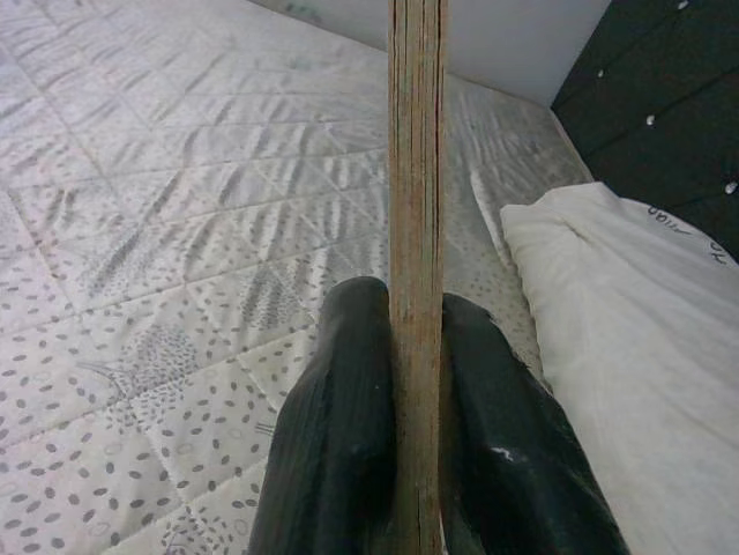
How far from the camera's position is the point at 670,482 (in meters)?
0.368

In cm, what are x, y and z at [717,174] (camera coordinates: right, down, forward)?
(57.5, -17.4, 78.1)

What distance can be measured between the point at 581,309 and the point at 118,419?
1.525ft

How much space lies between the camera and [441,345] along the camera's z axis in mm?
74

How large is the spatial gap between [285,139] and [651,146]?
0.718 meters

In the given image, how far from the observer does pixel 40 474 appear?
33.3 centimetres

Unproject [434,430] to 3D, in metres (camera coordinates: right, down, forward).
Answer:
(0.009, 0.023, 0.071)

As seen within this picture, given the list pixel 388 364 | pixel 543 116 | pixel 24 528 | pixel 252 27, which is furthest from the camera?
pixel 543 116

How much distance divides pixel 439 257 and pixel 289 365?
410mm

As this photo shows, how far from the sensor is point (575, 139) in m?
1.185

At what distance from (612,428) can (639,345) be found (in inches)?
3.57

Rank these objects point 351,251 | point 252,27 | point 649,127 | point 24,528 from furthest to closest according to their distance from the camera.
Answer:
point 252,27
point 649,127
point 351,251
point 24,528

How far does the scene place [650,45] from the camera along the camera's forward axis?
100.1 cm

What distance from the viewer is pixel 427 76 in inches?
2.97

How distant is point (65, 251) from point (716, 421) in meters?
0.622

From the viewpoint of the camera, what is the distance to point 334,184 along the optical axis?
2.373 ft

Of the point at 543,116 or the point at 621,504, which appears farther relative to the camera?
the point at 543,116

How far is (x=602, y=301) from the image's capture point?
1.669ft

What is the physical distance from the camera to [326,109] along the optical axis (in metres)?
0.903

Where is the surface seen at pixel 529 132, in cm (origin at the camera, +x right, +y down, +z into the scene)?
(38.7, -36.2, 116.3)

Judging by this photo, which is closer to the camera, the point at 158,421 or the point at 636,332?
the point at 158,421

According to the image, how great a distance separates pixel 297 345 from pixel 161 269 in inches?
6.56

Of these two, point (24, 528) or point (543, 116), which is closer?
point (24, 528)
